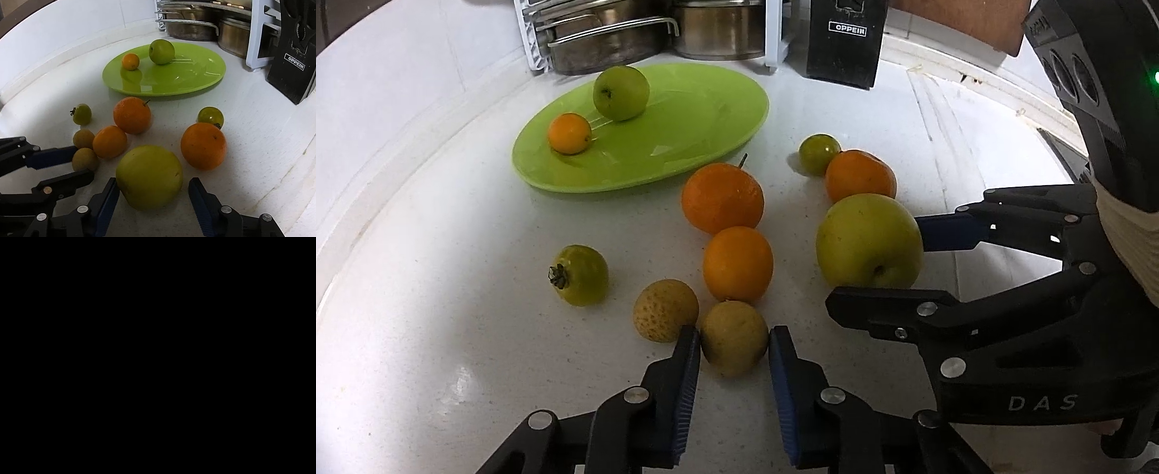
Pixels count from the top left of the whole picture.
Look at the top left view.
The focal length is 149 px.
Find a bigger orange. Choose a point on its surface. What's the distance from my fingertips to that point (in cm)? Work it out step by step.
Where the fingertips would meet: pixel (155, 181), depth ≈ 12.9 cm
Bigger orange: pixel (203, 146), depth ≈ 11.3 cm
Forward = object depth − fingertip depth = 11.3 − 12.9 = -1.6 cm
Right of the fingertips ≈ 3.8 cm
Down from the fingertips ≈ -3.2 cm
Straight-line distance = √(forward² + right² + down²) = √((-1.6)² + 3.8² + (-3.2)²) = 5.2 cm
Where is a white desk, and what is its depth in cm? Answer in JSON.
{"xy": [261, 143], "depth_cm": 14.0}
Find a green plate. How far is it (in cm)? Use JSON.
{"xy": [195, 80], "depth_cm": 20.0}
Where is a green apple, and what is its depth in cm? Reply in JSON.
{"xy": [161, 51], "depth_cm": 22.9}
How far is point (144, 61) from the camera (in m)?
0.28
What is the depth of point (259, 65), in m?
0.22
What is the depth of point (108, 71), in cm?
24.4
